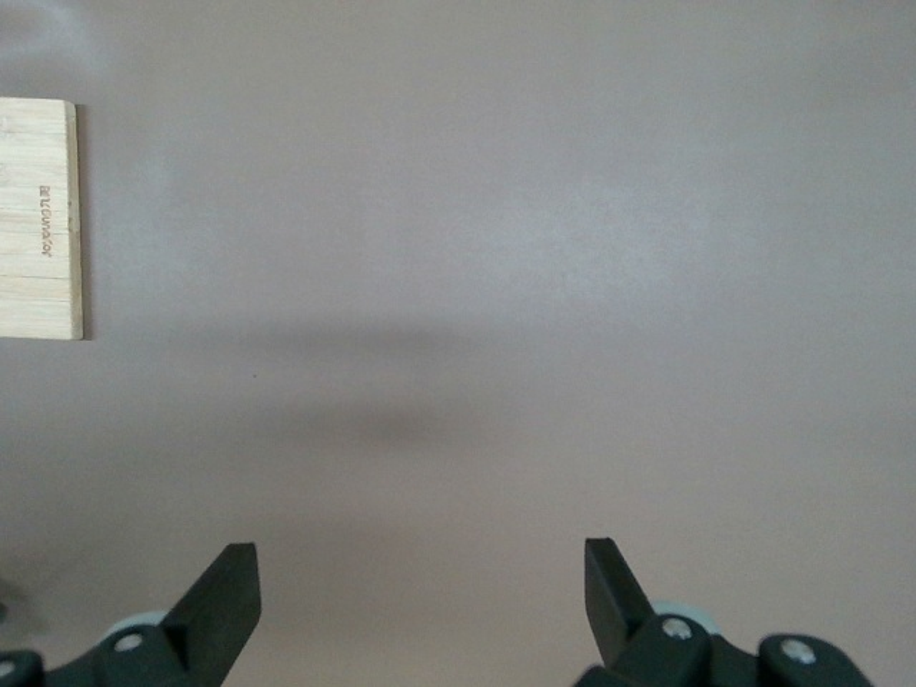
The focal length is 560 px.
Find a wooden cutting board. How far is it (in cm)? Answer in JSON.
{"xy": [39, 185], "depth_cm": 54.2}
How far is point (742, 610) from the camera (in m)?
0.572
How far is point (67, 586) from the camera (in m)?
0.613
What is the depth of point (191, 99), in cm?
54.0
